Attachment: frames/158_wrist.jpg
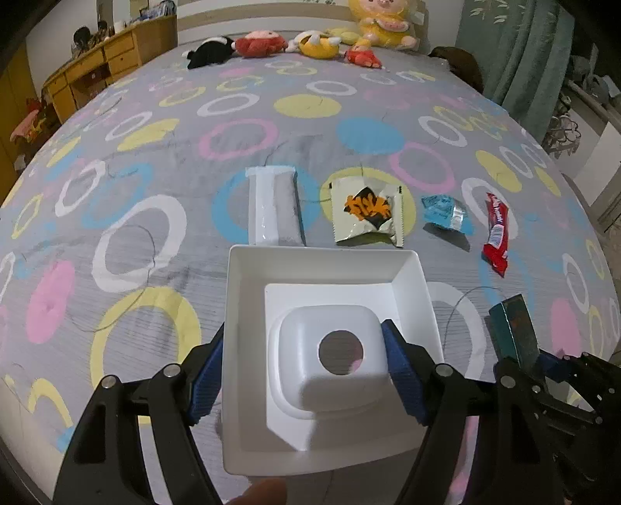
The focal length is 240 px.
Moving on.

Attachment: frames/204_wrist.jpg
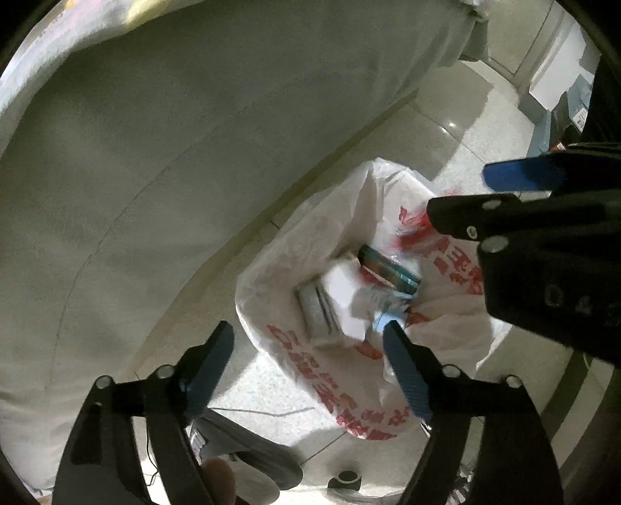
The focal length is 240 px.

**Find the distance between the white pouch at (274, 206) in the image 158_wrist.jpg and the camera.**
7.4 inches

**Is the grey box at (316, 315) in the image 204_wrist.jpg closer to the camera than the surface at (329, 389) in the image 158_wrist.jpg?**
No

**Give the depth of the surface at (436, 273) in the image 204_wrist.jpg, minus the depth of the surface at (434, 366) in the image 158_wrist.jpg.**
8.8 inches

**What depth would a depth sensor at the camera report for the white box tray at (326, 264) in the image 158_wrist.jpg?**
5.0 inches

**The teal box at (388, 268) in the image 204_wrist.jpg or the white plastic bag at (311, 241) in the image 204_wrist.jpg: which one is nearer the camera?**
The white plastic bag

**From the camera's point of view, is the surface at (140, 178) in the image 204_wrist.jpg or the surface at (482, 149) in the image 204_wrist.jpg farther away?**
The surface at (482, 149) in the image 204_wrist.jpg

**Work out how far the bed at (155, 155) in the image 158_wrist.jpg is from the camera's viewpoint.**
9.7 inches

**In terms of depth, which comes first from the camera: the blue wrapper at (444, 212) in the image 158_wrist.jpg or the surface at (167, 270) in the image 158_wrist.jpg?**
The surface at (167, 270) in the image 158_wrist.jpg

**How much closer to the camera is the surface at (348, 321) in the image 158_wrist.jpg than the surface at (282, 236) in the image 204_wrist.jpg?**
4.4 inches

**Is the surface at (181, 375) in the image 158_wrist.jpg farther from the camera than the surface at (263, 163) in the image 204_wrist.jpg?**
No

